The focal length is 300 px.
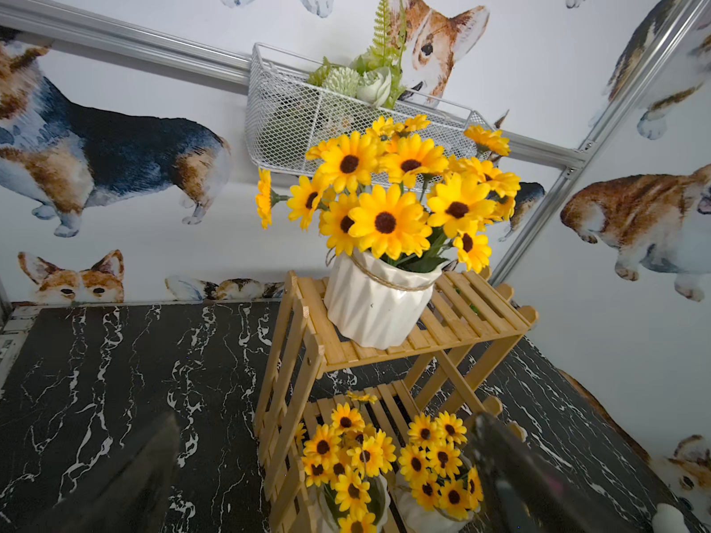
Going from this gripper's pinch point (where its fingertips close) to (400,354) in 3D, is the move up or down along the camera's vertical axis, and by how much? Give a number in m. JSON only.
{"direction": "down", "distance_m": 0.029}

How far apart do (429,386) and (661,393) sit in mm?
552

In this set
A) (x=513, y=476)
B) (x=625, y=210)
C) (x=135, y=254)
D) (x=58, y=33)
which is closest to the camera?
(x=513, y=476)

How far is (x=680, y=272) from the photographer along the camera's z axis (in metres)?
0.681

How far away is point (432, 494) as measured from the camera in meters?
0.338

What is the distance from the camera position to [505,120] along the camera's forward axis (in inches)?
26.12

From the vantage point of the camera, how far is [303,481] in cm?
28.0

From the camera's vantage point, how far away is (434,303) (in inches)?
14.06

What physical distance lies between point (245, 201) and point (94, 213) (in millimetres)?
238

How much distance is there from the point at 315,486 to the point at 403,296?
20.2cm

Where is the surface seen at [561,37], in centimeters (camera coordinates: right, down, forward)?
(38.4, -40.6, 59.6)

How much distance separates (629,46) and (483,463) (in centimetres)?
91.9

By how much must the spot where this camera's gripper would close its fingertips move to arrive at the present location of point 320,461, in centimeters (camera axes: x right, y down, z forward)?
(-2.6, 12.6, 19.0)

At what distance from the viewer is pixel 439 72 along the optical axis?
542 mm

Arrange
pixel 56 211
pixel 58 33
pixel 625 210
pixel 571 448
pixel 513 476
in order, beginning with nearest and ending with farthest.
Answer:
pixel 513 476
pixel 58 33
pixel 56 211
pixel 571 448
pixel 625 210

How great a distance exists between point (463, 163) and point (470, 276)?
10.70 inches

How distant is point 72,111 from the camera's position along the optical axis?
358mm

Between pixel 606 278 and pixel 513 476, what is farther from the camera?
pixel 606 278

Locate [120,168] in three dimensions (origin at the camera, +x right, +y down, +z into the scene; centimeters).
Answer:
(-36.1, -14.0, 41.9)

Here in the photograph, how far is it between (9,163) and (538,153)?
966 millimetres

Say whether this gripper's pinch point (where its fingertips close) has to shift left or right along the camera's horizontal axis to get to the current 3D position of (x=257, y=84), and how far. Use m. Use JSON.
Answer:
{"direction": "left", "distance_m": 0.114}

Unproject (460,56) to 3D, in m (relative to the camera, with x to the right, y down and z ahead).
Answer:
(0.182, -0.349, 0.541)

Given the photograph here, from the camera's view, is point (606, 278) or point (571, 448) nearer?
point (571, 448)

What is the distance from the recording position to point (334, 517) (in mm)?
278

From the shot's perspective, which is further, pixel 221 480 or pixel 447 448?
pixel 221 480

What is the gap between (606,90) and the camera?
71.9cm

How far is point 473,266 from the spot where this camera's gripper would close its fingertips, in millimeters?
139
